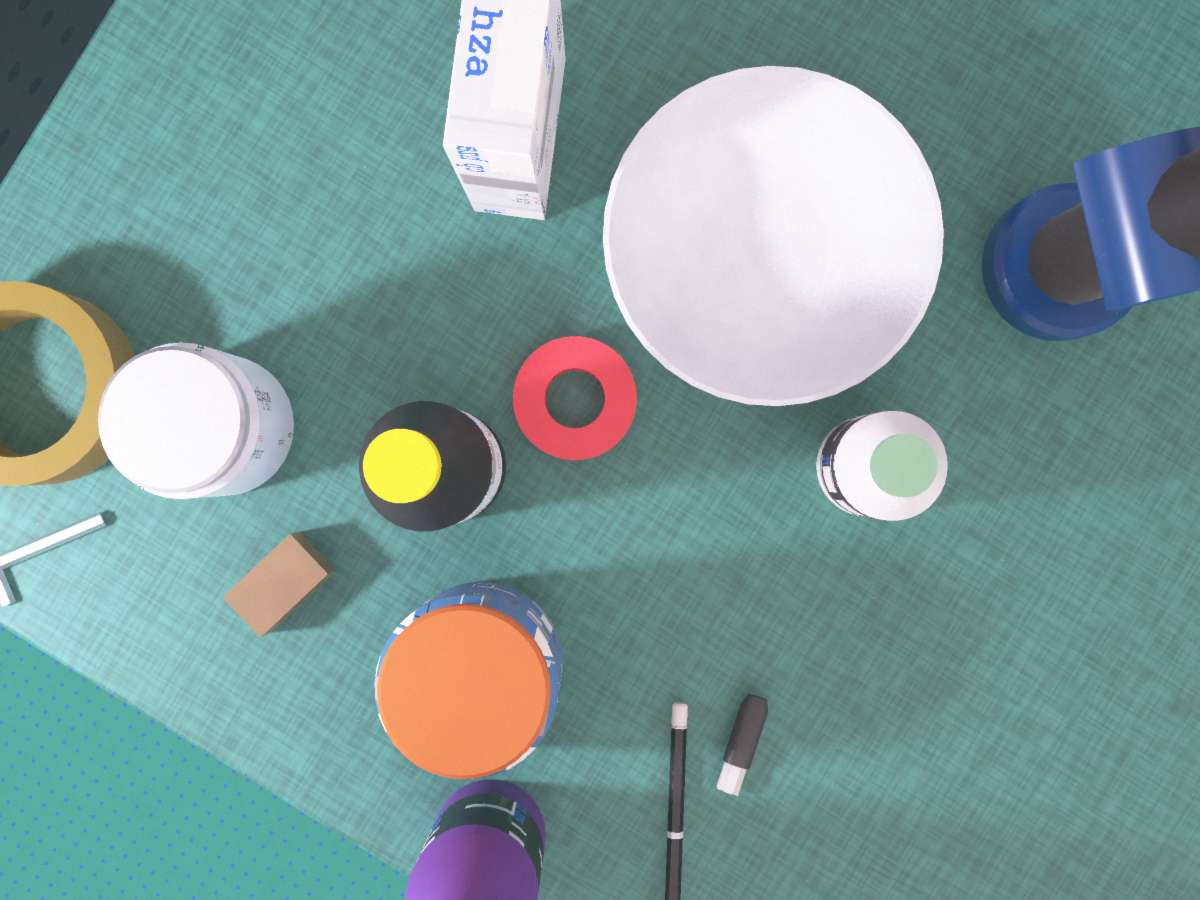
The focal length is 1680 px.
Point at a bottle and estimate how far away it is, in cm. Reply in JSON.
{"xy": [882, 465], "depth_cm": 79.1}
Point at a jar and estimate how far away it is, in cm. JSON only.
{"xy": [470, 681], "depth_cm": 78.5}
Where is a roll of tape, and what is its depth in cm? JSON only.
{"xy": [557, 364], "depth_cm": 89.0}
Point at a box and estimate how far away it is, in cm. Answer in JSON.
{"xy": [506, 103], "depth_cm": 72.4}
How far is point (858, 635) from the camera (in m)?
0.907
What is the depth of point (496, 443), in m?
0.859
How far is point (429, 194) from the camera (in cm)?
91.0
